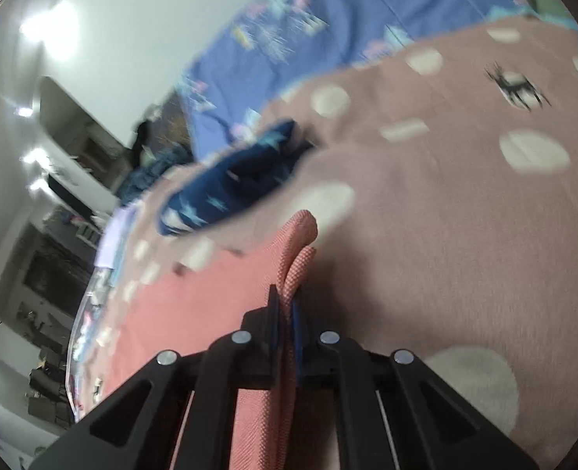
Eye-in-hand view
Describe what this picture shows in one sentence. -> A dark two-fingered gripper is positioned over a raised fold of salmon-pink fabric lying on a brown cloth with pale dots, with blue patterned fabrics and a blurry room beyond.
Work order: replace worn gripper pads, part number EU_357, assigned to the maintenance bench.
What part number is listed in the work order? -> The part number listed is EU_357.
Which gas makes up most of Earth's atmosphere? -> Nitrogen
what depth is the blanket seen at 439,215 at
Answer in meters. -> It's about 0.124 metres away.
Need depth of the point at 95,211 from the camera. Answer in meters. -> The depth is 2.620 metres.
Is the gap between the camera and the point at 363,262 smaller than 0.2 metres? Reply YES or NO. -> YES
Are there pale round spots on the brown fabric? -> Yes, there are.
Depth to the blue patterned sheet seen at 322,32, please. Answer in meters. -> 0.567 metres, roughly.
